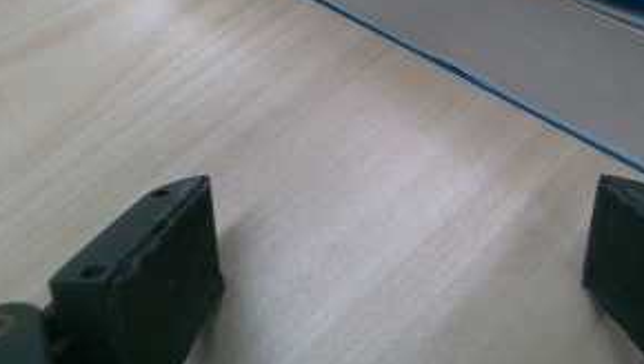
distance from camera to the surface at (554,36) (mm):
105
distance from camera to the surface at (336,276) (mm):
106
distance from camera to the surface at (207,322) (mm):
103
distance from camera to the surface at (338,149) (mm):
121
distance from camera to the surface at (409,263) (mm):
106
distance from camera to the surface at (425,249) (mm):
108
